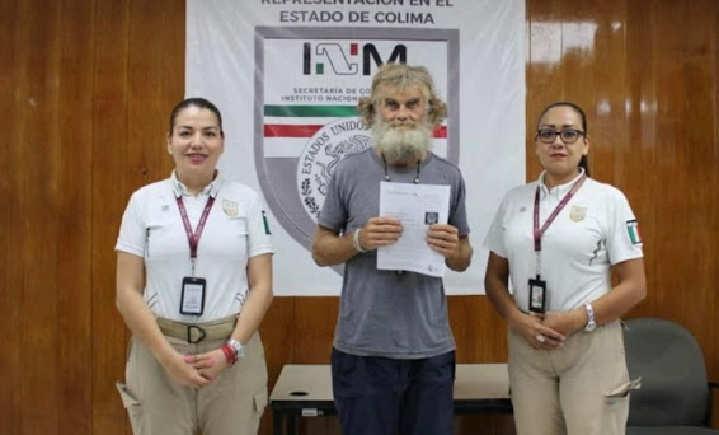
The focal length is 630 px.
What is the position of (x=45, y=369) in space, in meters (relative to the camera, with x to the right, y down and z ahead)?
(-1.54, 0.75, 3.22)

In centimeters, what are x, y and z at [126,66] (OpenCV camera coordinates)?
(-115, -75, 322)

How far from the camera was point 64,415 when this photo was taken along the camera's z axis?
3.22 metres

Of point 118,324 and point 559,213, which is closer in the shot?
point 559,213

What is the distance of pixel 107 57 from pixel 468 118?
1821mm

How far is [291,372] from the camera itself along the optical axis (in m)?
3.07

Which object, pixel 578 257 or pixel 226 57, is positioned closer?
pixel 578 257

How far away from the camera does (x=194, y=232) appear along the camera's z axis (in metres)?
2.10

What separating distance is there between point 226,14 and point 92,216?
3.94ft

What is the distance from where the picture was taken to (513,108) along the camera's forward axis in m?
3.15

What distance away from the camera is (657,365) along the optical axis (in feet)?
9.52

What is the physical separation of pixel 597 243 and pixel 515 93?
1252 millimetres

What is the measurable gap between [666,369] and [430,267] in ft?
5.39

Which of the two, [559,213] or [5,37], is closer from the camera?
[559,213]

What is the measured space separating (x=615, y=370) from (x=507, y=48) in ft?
5.70

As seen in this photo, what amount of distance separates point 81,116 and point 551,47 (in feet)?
7.84

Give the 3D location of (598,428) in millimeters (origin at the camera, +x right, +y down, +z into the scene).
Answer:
(818, 718, 2094)

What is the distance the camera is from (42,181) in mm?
3220

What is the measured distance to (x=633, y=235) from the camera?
2140mm

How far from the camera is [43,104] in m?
3.23

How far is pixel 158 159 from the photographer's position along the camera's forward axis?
320 cm
